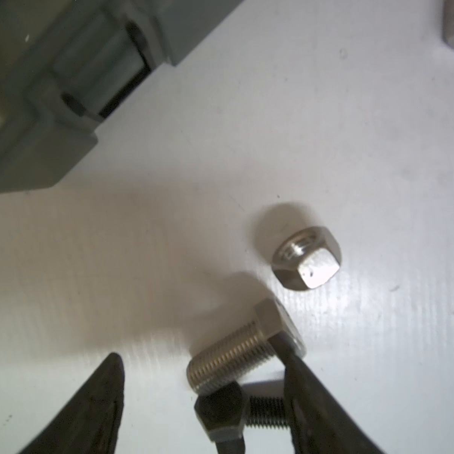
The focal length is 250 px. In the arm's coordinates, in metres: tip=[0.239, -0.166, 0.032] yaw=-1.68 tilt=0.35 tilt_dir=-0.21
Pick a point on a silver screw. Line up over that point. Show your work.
Silver screw: at (228, 354)
Spot straight below the gripper: (202, 335)
Offset right in the image ≈ 0.012 m
Offset up in the image ≈ -0.005 m
Image right, in the arm's axes = (cos(yaw), sin(yaw)) = (cos(-1.68), sin(-1.68)) = (-0.109, -0.994)
Image up, in the arm's axes = (-sin(yaw), cos(yaw)) = (0.994, -0.109)
Move = offset right * image right + offset up * image up = 0.012 * (-0.109, -0.994) + (-0.005) * (0.994, -0.109) = (-0.006, -0.011) m
New position = tip + move = (0.239, -0.166) + (-0.006, -0.011) = (0.233, -0.177) m
Distance to move = sqrt((-0.006)^2 + (-0.011)^2) = 0.013 m
Lined up before the move (within 0.02 m)? 0.013 < 0.02, so yes
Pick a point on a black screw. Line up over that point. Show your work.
Black screw: at (228, 413)
Spot straight below the gripper: (202, 335)
Offset right in the image ≈ 0.011 m
Offset up in the image ≈ -0.025 m
Image right, in the arm's axes = (cos(yaw), sin(yaw)) = (cos(-1.68), sin(-1.68)) = (-0.109, -0.994)
Image up, in the arm's axes = (-sin(yaw), cos(yaw)) = (0.994, -0.109)
Move = offset right * image right + offset up * image up = 0.011 * (-0.109, -0.994) + (-0.025) * (0.994, -0.109) = (-0.026, -0.008) m
New position = tip + move = (0.239, -0.166) + (-0.026, -0.008) = (0.213, -0.174) m
Distance to move = sqrt((-0.026)^2 + (-0.008)^2) = 0.027 m
Lined up before the move (within 0.02 m)? 0.027 >= 0.02, so no
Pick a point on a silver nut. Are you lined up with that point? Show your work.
Silver nut: at (307, 256)
Spot straight below the gripper: (202, 335)
Offset right in the image ≈ 0.036 m
Offset up in the image ≈ 0.041 m
Image right, in the arm's axes = (cos(yaw), sin(yaw)) = (cos(-1.68), sin(-1.68)) = (-0.109, -0.994)
Image up, in the arm's axes = (-sin(yaw), cos(yaw)) = (0.994, -0.109)
Move = offset right * image right + offset up * image up = 0.036 * (-0.109, -0.994) + 0.041 * (0.994, -0.109) = (0.037, -0.040) m
New position = tip + move = (0.239, -0.166) + (0.037, -0.040) = (0.276, -0.206) m
Distance to move = sqrt(0.037^2 + (-0.040)^2) = 0.054 m
Lined up (within 0.02 m)? 0.054 >= 0.02, so no
